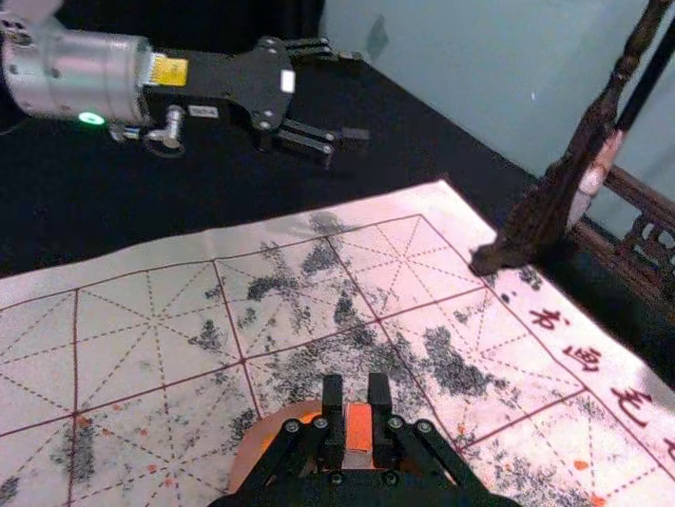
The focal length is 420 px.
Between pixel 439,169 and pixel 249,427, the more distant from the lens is pixel 439,169.
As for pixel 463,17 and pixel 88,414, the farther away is pixel 463,17.
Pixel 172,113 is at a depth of 26.6 centimeters.
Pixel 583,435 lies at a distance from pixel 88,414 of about 28.8 centimeters.
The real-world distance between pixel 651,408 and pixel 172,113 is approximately 35.3 centimeters.
